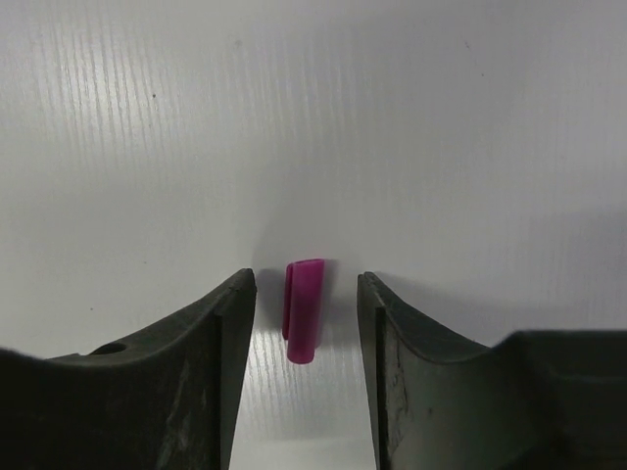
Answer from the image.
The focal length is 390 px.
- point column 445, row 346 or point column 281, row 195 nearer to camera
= point column 445, row 346
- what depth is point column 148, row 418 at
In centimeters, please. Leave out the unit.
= 6.0
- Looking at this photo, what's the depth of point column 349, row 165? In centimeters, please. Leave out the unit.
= 14.5
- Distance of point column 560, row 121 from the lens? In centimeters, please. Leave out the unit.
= 13.7
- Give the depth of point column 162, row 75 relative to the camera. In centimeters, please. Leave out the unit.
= 14.4
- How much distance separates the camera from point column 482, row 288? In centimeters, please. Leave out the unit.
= 14.9
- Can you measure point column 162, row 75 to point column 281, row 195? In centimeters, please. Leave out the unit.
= 6.3
